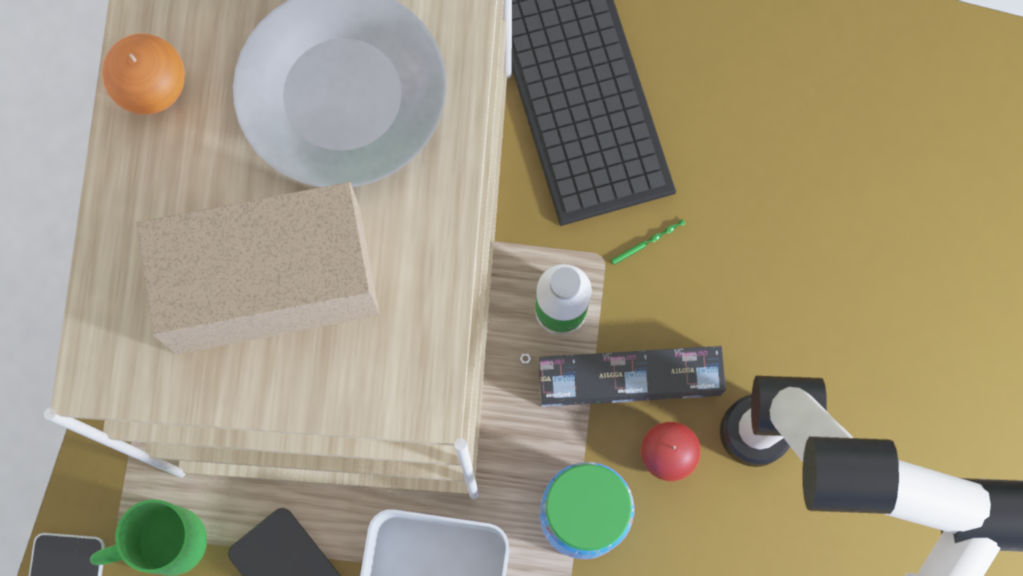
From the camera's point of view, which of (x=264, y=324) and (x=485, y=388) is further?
(x=485, y=388)

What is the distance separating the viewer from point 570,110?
5.293 ft

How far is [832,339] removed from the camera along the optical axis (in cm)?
157.3

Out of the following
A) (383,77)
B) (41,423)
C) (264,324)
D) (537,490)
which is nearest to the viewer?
(264,324)

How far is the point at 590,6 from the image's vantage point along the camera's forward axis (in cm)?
164.0

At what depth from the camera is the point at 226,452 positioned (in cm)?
138.6

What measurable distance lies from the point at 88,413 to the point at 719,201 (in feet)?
2.499

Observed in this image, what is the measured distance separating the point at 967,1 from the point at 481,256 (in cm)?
143.2

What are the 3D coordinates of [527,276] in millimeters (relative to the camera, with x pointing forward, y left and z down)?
(1586, -18, -12)

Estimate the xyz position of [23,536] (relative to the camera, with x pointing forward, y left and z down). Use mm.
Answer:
(2215, 728, 371)

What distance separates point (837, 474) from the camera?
42.29 inches

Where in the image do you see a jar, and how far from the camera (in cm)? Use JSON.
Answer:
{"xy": [586, 510], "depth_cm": 142.1}

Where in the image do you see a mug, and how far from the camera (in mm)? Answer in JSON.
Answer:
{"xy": [156, 539], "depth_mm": 1521}

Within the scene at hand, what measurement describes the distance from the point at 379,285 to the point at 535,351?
0.469 meters

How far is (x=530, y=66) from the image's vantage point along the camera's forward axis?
5.329 feet

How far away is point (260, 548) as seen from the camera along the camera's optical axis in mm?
1515

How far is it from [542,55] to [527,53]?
16mm

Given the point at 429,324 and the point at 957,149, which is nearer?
the point at 429,324

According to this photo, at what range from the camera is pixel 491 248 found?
1580 millimetres
